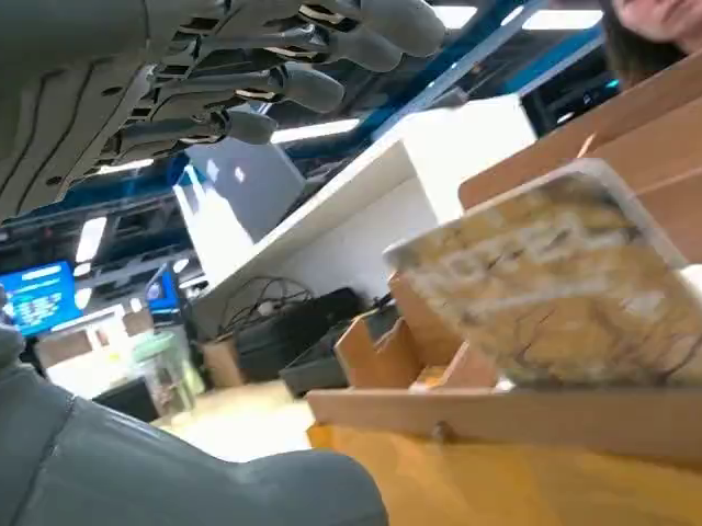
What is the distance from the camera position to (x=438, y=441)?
142mm

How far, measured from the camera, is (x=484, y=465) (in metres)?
0.131

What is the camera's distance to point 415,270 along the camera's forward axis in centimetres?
10.6

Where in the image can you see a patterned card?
(567, 286)

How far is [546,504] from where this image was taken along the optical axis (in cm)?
11.6

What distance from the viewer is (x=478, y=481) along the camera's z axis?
0.135 meters

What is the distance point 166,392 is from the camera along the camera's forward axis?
0.946 meters
